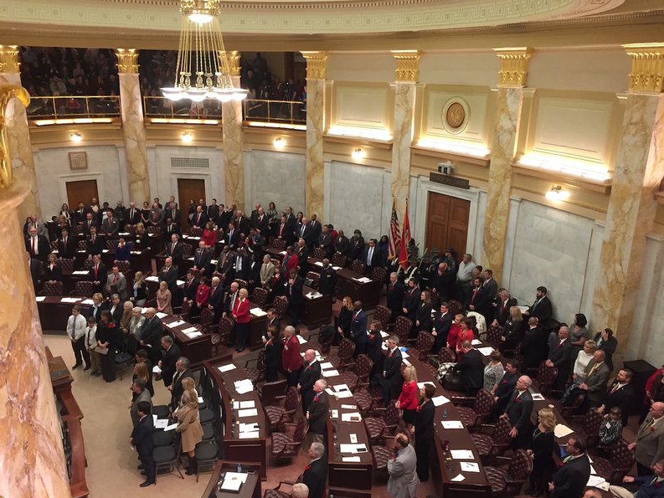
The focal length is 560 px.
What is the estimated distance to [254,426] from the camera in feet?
26.7

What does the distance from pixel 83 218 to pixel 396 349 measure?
487 inches

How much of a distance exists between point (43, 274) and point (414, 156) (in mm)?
9910

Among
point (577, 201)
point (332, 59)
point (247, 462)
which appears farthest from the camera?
point (332, 59)

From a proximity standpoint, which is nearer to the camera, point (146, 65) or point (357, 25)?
point (357, 25)

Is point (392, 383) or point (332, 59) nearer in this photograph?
point (392, 383)

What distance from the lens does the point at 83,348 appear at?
11.3 metres

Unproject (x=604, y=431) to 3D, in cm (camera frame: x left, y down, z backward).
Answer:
(-384, 258, -797)

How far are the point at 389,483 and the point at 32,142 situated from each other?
16.2 meters

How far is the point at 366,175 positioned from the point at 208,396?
9.07 meters

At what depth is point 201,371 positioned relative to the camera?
10.3 m

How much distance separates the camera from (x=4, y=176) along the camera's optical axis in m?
2.56

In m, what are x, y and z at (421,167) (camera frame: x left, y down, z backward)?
(-2.40, -2.17, -15.09)

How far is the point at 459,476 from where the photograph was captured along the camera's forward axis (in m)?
7.07

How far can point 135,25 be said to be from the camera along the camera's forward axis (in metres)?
15.1

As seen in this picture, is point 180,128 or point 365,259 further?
point 180,128

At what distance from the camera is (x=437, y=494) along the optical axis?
7.79 m

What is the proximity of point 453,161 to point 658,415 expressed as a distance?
8077mm

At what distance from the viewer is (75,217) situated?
17.8m

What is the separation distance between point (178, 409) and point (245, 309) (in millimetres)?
3824

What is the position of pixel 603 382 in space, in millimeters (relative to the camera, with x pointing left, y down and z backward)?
(-4360, 2140, -9068)

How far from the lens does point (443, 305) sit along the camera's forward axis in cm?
1094

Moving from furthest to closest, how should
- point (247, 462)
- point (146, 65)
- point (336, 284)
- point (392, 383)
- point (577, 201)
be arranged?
1. point (146, 65)
2. point (336, 284)
3. point (577, 201)
4. point (392, 383)
5. point (247, 462)
